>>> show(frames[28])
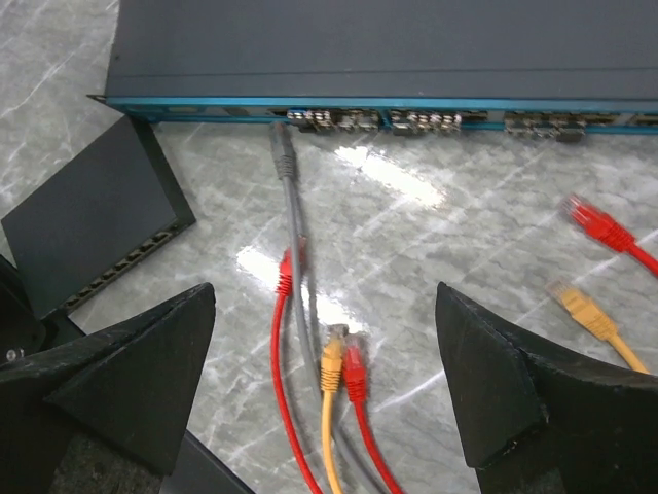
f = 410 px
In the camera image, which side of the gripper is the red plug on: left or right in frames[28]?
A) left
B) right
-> B) right
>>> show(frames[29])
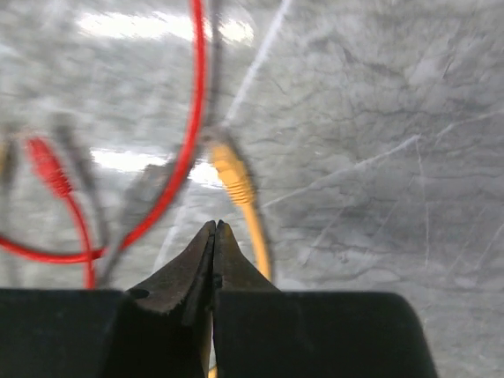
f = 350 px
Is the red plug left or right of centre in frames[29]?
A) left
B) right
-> A) left
